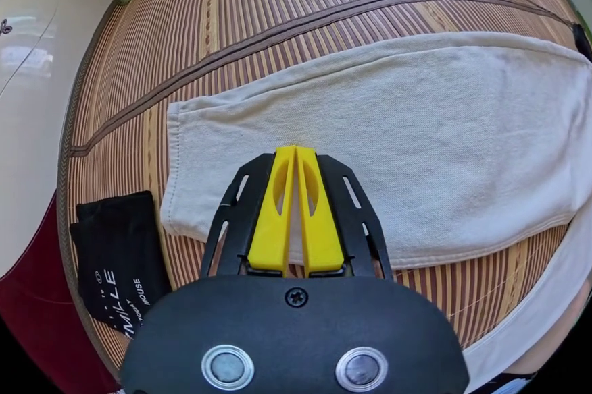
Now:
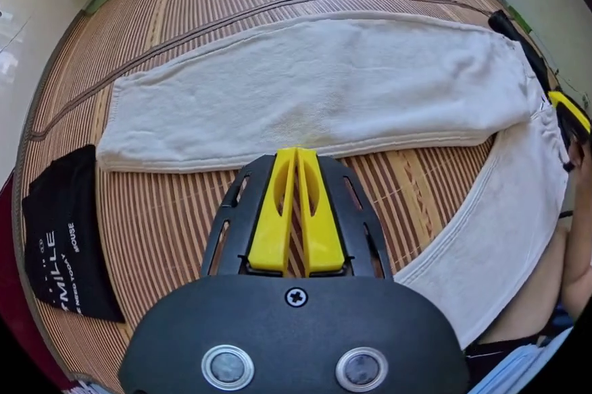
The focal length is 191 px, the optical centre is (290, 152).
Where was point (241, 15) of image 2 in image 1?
[341, 12]
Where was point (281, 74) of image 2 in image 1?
[425, 135]
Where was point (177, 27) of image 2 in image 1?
[240, 26]
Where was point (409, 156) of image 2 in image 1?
[521, 244]
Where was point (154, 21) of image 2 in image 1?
[206, 14]
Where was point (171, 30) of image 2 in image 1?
[232, 28]
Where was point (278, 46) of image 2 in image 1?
[414, 81]
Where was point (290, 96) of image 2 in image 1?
[436, 175]
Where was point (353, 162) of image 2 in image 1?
[481, 259]
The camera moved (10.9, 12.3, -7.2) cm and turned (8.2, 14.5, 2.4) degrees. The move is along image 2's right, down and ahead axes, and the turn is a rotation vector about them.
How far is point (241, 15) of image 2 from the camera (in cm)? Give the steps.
In image 1: (341, 12)
Lens distortion: too large to triangulate
Depth ≈ 34.4 cm
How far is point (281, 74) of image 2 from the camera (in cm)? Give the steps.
In image 1: (425, 135)
Lens distortion: too large to triangulate
Depth ≈ 27.7 cm
